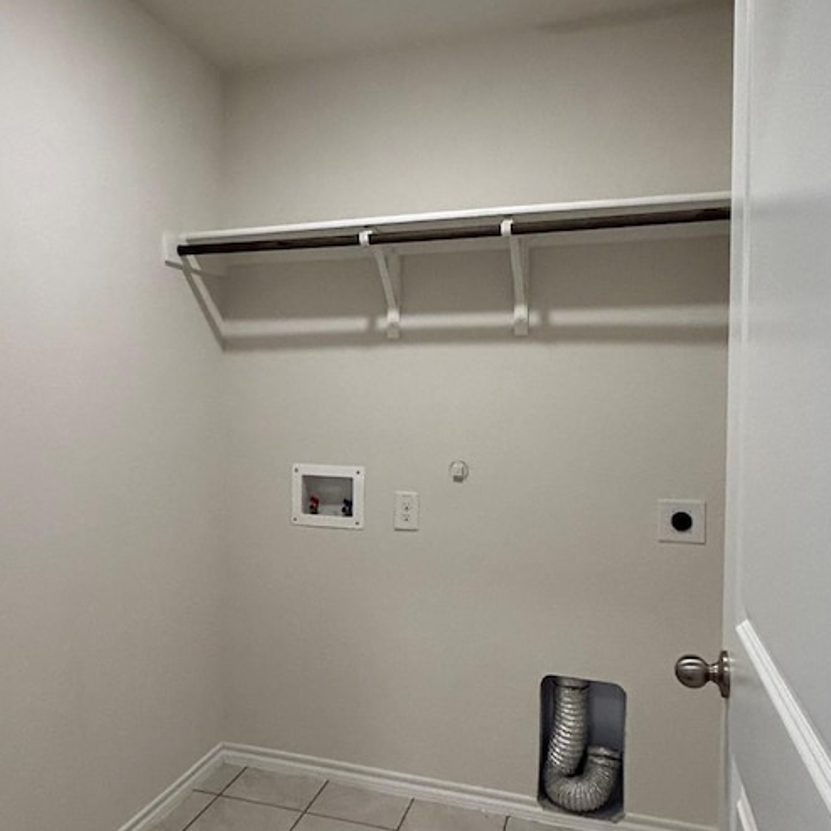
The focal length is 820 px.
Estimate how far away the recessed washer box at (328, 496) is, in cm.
286.1
